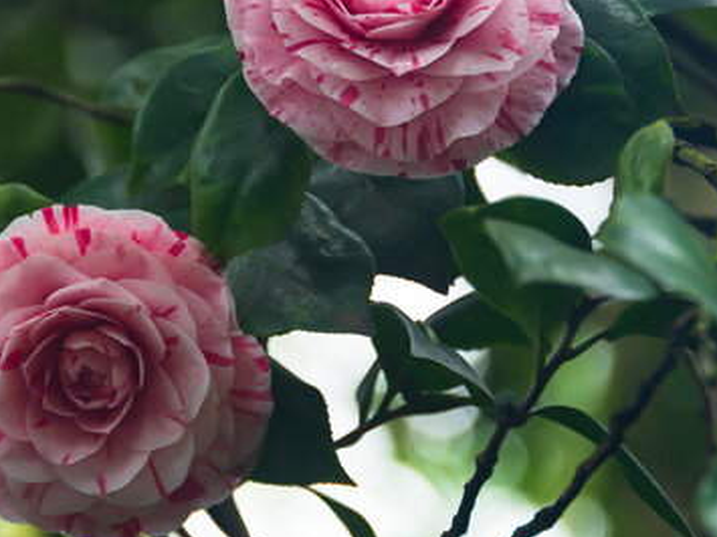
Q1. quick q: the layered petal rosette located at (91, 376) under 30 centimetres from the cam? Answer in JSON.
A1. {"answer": false}

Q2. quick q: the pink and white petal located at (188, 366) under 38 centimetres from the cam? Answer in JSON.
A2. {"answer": false}

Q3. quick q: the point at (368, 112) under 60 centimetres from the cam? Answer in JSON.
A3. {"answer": true}

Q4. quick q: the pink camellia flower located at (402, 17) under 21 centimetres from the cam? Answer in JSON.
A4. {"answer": false}

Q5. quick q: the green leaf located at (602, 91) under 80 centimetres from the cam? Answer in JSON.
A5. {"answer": true}

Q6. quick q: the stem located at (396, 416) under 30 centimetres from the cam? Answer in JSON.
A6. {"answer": false}

